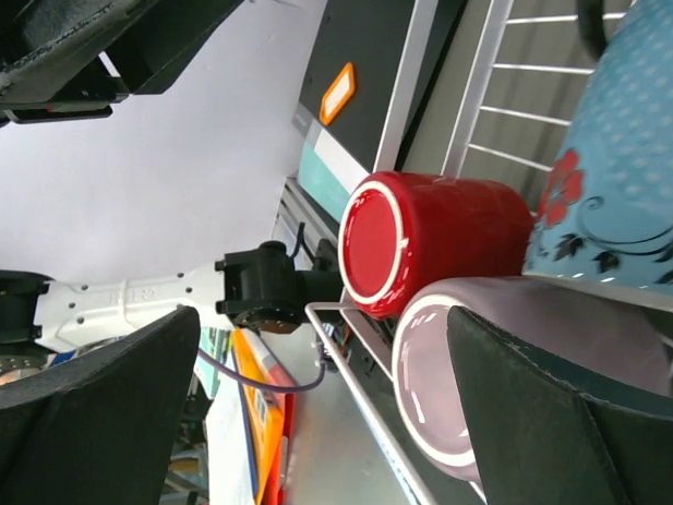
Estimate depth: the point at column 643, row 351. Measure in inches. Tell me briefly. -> Looks like 7 inches.
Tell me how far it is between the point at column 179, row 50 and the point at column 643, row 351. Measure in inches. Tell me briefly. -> approx 9 inches
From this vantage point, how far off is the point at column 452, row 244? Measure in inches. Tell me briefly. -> Maybe 8 inches.
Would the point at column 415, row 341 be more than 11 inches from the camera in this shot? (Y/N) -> N.
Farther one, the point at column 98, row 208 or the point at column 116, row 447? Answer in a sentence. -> The point at column 98, row 208 is the farther one.
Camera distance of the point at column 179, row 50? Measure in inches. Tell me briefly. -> Around 7 inches.
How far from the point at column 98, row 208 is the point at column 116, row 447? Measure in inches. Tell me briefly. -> Around 27 inches, point to point.
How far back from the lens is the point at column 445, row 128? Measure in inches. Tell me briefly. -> Roughly 15 inches.
